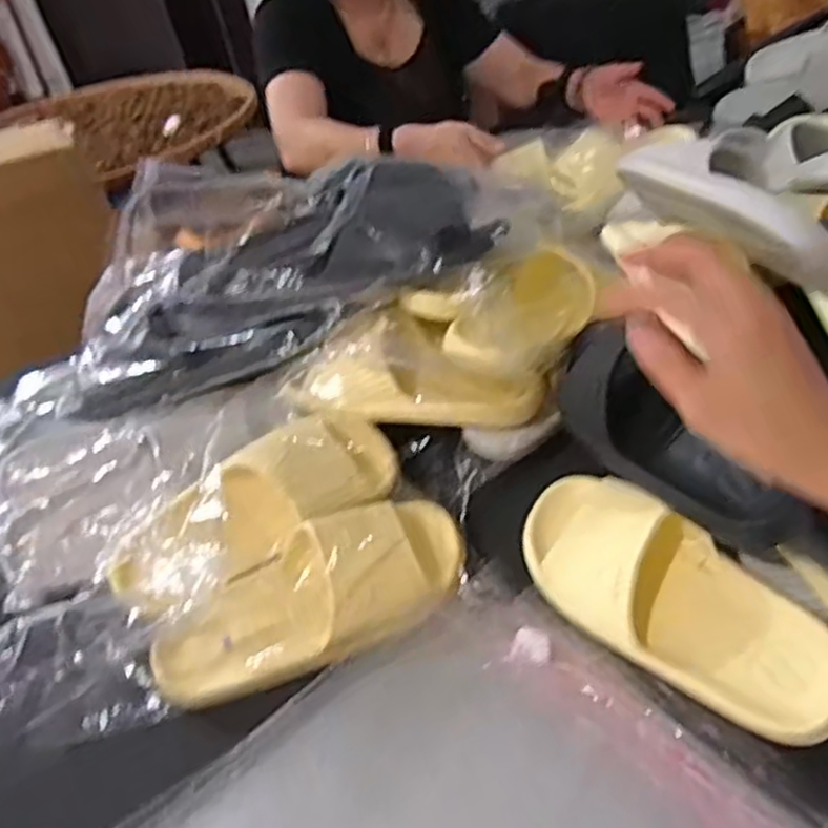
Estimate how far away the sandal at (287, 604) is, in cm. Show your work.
Edge pixels: (152, 673), (459, 531)
Physical size ≈ 25.3 cm
Size in pixels = √((459 − 152)² + (673 − 531)²) = 338 px
Focal length ≈ 760 px
Depth = focal length × physical size / size in pixels = 760 × 25.3 / 338 = 56.9 cm
